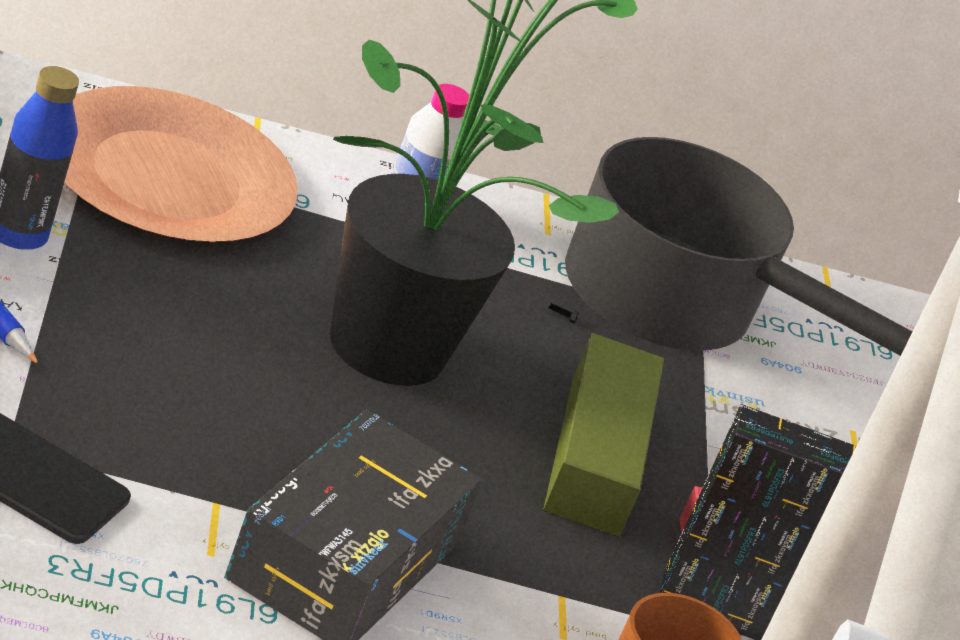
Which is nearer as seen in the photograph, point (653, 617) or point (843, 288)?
point (653, 617)

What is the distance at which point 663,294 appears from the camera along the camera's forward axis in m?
2.442

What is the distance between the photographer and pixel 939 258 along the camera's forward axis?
2.940 m

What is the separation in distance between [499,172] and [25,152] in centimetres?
71.8

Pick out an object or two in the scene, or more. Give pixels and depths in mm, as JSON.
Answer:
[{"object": "plate", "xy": [177, 165], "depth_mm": 2455}, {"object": "box", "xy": [352, 529], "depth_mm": 2055}]

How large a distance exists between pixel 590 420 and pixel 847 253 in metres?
0.735

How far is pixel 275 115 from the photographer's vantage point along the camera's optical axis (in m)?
2.844

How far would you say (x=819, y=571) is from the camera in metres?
1.863

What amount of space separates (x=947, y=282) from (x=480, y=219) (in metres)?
0.629

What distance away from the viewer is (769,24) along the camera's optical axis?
2788mm

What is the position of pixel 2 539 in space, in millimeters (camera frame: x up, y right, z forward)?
(-148, -321, 2038)

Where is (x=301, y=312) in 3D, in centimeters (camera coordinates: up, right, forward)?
(0.6, -13.9, 235.2)

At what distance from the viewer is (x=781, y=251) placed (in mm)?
2459

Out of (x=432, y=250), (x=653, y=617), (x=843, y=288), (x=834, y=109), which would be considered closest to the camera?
(x=653, y=617)

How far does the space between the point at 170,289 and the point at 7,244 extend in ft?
0.421

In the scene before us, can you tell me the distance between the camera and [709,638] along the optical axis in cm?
208.8

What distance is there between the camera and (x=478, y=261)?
2265 mm

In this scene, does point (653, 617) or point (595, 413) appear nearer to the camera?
point (653, 617)
